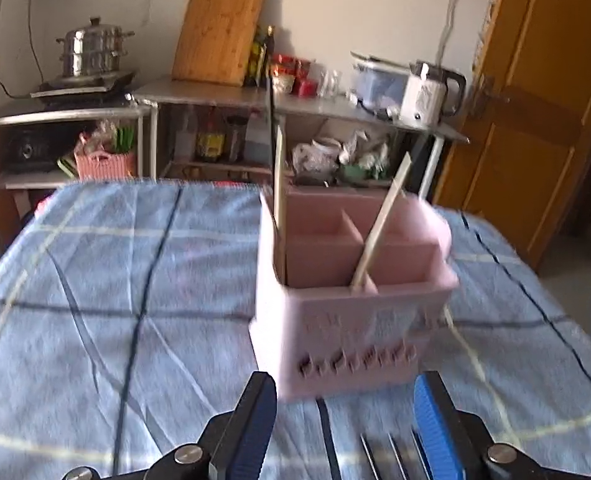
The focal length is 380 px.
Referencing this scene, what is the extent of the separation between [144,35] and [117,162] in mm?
641

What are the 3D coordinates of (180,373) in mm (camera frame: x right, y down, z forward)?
(-100, 109, 299)

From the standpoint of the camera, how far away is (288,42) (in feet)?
4.880

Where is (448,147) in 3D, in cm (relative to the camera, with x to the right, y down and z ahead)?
(61.5, -39.3, 145.2)

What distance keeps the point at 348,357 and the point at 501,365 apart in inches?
7.41

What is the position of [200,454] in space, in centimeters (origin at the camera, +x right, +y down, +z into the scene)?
(-2.3, 4.7, 7.5)

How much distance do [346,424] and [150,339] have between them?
190 mm

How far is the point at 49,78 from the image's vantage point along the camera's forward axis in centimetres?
135.7

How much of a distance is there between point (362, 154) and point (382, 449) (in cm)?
149.4

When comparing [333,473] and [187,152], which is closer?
[333,473]

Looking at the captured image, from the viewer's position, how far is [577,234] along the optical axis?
2.723m

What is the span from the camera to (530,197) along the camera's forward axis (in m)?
1.573

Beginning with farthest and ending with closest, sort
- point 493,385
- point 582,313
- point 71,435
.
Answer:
point 582,313 → point 493,385 → point 71,435

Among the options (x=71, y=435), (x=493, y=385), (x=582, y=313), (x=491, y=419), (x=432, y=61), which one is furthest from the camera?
(x=582, y=313)

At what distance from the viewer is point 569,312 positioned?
1685mm

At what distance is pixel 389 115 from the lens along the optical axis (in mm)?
1330

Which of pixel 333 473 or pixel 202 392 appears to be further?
pixel 202 392

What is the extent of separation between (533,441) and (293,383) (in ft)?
0.750

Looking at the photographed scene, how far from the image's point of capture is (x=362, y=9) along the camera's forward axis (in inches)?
56.14

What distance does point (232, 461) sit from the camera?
73 mm

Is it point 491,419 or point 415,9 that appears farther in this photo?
point 415,9

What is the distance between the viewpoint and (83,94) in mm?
1087

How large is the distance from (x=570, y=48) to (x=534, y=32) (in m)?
0.220
